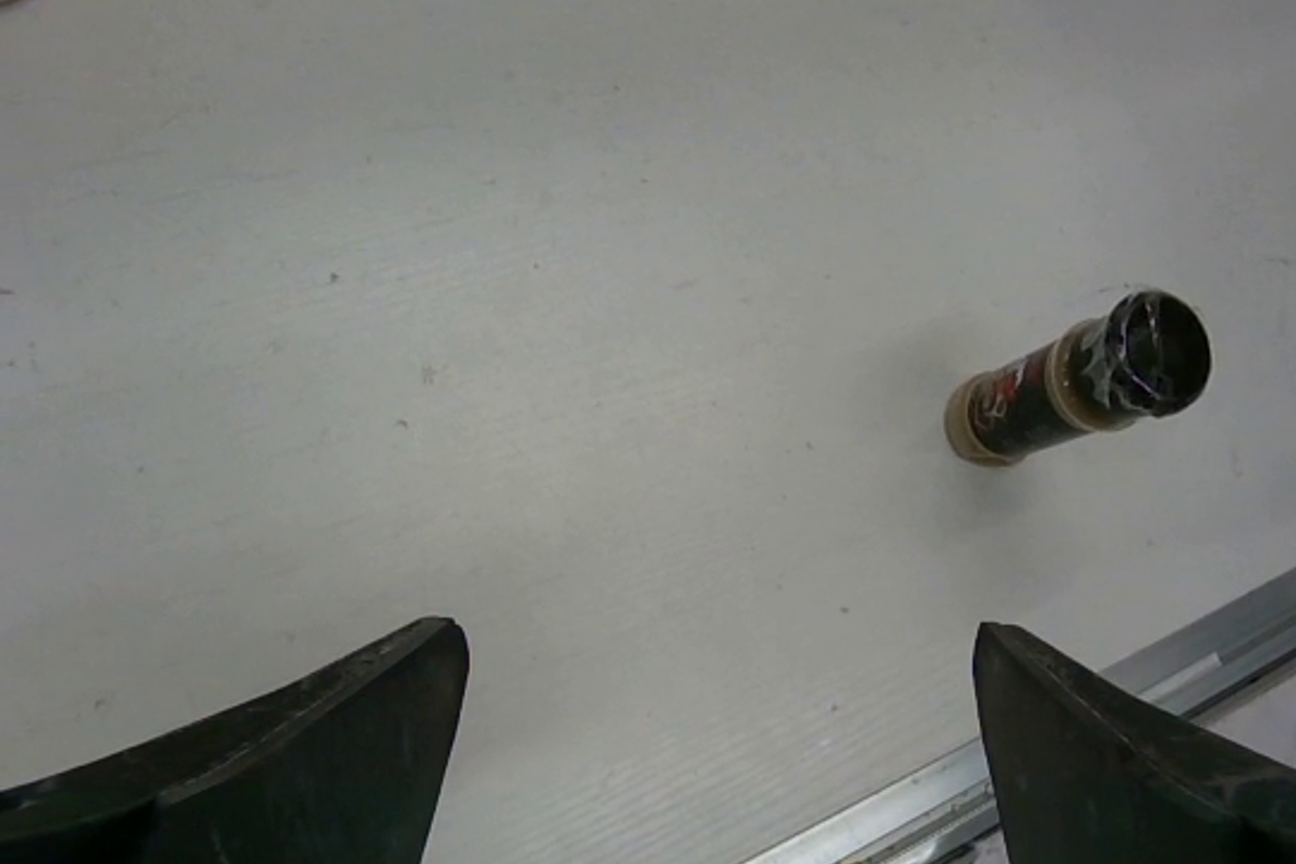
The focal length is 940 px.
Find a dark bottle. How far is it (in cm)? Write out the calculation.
Position in the image: (1076, 381)
Edges: (1054, 340), (1100, 432)
Apparent size = √((1100 − 1054)² + (432 − 340)²) = 103 px
Real size ≈ 3.6 cm
Distance = focal length × real size / apparent size = 940 × 3.6 / 103 = 32.9 cm
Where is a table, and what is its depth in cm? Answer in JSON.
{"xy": [482, 242], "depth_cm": 33.9}
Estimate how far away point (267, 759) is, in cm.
9.0
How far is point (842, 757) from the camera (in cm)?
35.7
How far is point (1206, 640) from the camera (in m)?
0.423
